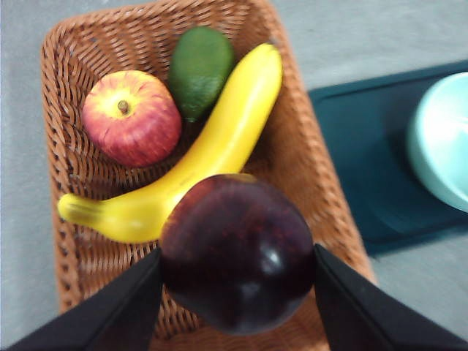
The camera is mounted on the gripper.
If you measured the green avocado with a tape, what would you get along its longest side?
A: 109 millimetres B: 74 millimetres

B: 74 millimetres

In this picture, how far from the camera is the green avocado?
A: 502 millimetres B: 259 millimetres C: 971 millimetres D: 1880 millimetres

B: 259 millimetres

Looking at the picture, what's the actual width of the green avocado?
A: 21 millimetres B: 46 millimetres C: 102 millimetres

B: 46 millimetres

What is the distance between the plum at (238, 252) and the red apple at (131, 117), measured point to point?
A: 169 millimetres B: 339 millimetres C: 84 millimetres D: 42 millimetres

A: 169 millimetres

